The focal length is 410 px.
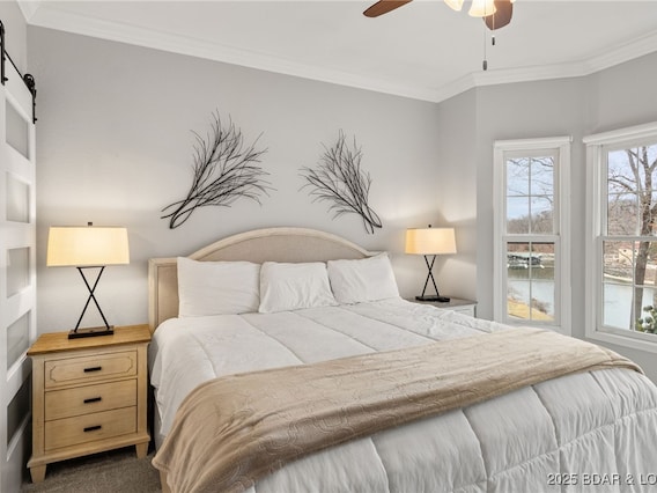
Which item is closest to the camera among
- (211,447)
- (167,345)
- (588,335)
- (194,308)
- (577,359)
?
(211,447)

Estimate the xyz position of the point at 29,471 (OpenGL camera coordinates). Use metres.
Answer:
(-1.66, -1.25, -2.33)

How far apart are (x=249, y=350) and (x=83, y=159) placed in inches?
74.9

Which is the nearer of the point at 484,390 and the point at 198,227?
the point at 484,390

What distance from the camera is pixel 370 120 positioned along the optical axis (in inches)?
152

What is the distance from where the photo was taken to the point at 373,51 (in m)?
3.24

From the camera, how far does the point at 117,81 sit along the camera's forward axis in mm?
2928

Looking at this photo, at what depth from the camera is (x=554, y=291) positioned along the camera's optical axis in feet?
11.7

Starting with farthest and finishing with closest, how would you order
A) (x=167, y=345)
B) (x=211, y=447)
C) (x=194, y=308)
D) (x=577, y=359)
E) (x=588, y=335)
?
(x=588, y=335) → (x=194, y=308) → (x=167, y=345) → (x=577, y=359) → (x=211, y=447)

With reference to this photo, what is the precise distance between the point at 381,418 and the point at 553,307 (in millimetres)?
2954

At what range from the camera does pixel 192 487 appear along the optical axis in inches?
44.2

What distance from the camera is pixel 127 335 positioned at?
2586mm

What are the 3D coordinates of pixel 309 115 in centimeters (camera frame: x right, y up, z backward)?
(-16, 114, -357)

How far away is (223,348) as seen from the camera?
1.94m

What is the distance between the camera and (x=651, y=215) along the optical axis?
9.96 ft

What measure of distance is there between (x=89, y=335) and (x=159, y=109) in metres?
1.63

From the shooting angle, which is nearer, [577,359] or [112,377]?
[577,359]

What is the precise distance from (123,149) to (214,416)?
91.3 inches

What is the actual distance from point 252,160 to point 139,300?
4.47 ft

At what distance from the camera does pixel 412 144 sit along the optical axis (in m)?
4.07

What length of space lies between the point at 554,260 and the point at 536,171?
0.82 metres

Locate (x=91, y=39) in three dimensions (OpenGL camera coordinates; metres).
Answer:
(-1.61, 1.41, -2.85)
